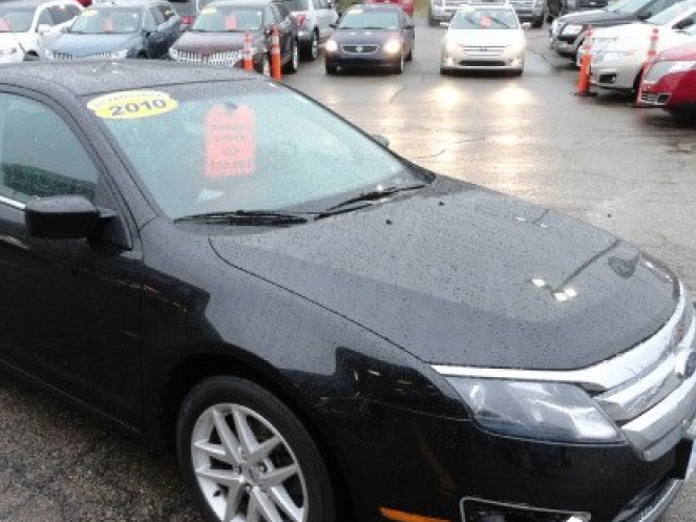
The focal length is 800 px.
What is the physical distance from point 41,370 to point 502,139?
27.1 ft

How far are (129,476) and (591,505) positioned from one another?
1.82 meters

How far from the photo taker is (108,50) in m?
13.9

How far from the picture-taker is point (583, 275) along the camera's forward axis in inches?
109

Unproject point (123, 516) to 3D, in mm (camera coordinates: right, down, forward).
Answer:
(-843, 959, 2924)

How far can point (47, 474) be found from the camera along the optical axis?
3.16m

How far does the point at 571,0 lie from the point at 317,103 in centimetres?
2597

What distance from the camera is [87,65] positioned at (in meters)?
3.69

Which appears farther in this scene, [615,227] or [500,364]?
[615,227]

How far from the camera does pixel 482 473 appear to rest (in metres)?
2.19

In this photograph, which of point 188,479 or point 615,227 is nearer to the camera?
point 188,479

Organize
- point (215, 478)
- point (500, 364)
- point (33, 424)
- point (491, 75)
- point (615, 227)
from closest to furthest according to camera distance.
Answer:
point (500, 364) < point (215, 478) < point (33, 424) < point (615, 227) < point (491, 75)

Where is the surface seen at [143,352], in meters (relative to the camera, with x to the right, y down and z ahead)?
(-0.72, 0.32, 2.76)

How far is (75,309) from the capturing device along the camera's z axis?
2.96 meters

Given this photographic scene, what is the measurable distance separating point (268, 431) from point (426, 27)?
2887 centimetres

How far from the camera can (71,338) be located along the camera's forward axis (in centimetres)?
301

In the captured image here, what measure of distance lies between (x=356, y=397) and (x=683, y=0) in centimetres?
1688

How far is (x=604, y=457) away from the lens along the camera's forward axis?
7.33ft

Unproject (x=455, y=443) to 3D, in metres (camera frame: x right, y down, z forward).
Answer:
(0.29, 0.49, 2.19)

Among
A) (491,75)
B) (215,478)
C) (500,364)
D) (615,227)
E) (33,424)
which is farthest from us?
(491,75)

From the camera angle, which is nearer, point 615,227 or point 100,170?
point 100,170

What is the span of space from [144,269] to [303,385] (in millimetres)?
771

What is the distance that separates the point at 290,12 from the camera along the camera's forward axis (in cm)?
1906
